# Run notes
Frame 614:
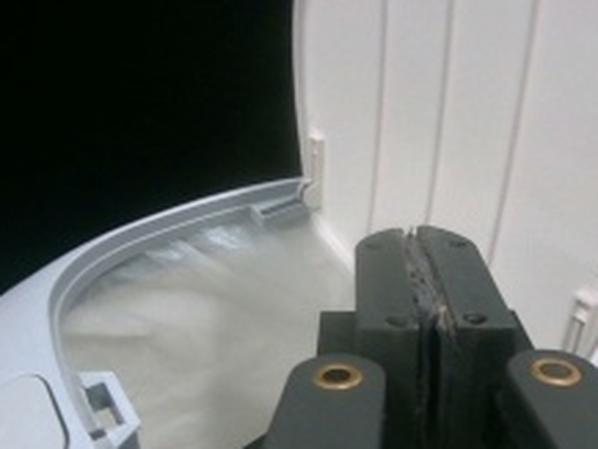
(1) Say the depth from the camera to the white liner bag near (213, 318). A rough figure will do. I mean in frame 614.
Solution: 30 cm.
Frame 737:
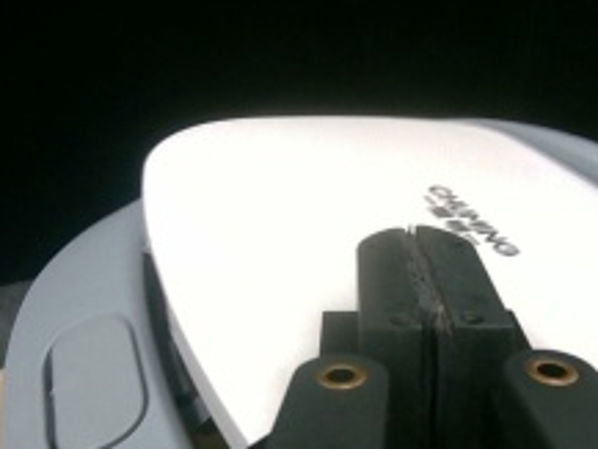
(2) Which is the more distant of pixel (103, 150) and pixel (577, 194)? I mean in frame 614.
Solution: Pixel (103, 150).
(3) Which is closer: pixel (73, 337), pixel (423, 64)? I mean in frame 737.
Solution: Pixel (73, 337).
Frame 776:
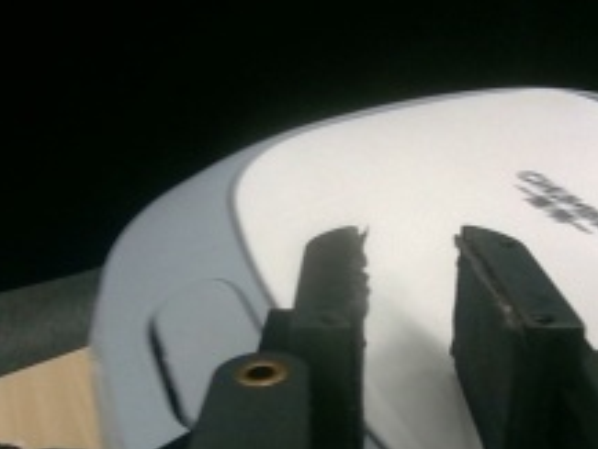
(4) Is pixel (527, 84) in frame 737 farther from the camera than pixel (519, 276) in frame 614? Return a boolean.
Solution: True
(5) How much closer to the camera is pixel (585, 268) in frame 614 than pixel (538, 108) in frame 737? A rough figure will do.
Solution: 113 cm.
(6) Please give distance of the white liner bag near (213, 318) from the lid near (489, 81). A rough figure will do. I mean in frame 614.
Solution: 18 cm.
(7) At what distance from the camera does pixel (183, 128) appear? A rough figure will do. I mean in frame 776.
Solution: 129 cm.
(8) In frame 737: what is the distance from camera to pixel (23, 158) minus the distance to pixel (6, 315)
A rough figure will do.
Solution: -24 cm.
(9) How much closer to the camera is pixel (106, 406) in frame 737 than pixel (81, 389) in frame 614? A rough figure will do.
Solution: 6 cm.
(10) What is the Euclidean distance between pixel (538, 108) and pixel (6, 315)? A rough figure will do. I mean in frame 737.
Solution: 133 cm.
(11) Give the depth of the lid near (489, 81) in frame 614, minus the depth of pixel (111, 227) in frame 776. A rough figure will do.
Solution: -124 cm.
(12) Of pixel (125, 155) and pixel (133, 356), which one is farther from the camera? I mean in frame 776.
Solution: Pixel (125, 155).
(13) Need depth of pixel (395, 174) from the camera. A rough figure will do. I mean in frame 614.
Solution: 24 cm.
